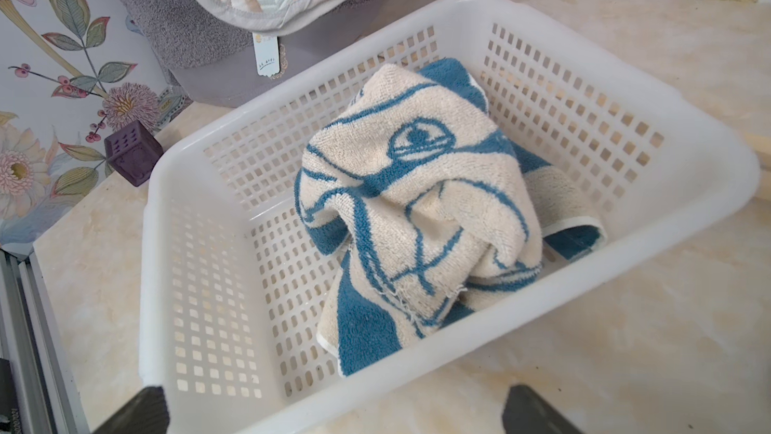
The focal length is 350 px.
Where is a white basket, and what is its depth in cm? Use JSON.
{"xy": [236, 274], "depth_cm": 33.3}
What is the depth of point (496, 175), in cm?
18.8
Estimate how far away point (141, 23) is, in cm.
46.4
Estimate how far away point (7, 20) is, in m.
0.453
